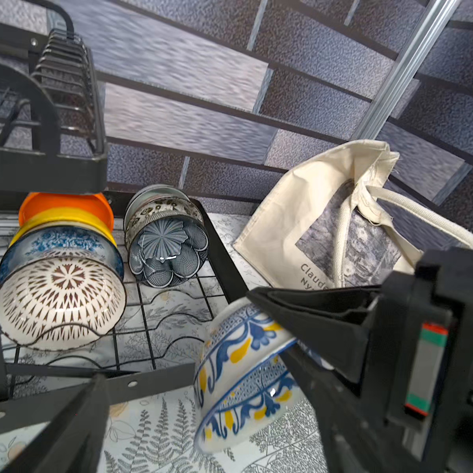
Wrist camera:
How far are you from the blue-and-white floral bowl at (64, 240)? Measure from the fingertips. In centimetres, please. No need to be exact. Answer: approx 21 cm
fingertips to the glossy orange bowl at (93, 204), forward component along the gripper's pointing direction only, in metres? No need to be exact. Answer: About 0.25 m along the axis.
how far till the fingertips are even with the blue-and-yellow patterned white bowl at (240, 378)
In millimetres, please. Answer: 22 mm in the pointing direction.
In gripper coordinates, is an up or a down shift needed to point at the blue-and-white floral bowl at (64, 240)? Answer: Move down.
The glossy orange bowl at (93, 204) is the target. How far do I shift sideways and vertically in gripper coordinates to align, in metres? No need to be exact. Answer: Shift 0.15 m left and 0.03 m down.
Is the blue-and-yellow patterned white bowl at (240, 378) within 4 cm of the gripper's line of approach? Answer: Yes
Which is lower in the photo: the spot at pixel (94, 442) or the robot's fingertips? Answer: In the photo, the spot at pixel (94, 442) appears lower than the robot's fingertips.
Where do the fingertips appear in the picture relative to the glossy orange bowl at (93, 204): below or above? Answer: The fingertips appear below the glossy orange bowl at (93, 204) in the picture.
